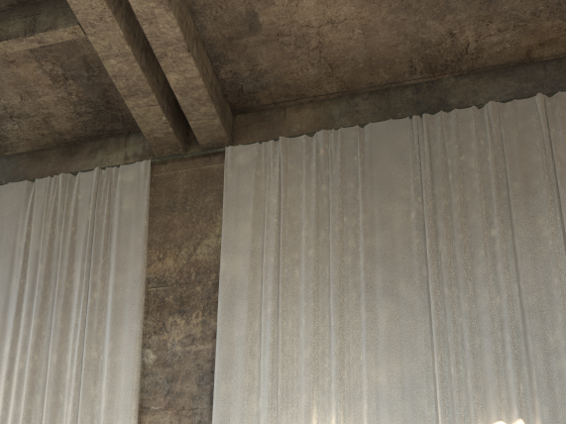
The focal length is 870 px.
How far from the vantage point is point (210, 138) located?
12224mm

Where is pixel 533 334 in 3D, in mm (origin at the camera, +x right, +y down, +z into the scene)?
(2725, 1341, 9659)

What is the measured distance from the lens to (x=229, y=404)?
32.9ft

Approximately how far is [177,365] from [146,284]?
1322mm

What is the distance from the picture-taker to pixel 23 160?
13.2 meters

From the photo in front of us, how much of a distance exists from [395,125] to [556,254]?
2.76 meters

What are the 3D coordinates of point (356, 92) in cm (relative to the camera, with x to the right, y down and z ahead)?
(97, -158, 1235)

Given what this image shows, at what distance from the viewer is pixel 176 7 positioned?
10609 millimetres

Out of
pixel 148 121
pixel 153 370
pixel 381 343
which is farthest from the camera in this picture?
pixel 148 121

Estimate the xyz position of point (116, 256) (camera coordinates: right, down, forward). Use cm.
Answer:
(-222, 58, 1158)

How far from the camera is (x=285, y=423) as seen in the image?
9.73 m

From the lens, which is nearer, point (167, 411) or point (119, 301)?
point (167, 411)

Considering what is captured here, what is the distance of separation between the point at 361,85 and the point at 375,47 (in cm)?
70

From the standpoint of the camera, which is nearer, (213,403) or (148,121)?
(213,403)

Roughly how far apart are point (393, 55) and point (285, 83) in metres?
1.44

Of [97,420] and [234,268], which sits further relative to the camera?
[234,268]

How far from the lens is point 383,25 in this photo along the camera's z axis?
37.3ft

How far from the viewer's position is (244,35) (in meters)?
11.4

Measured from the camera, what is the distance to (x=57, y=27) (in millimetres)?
10592

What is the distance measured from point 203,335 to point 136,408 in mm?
1258

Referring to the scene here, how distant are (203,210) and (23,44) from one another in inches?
121

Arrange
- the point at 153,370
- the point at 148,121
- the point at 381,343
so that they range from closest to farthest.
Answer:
the point at 381,343
the point at 153,370
the point at 148,121

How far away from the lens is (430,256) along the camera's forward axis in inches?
412
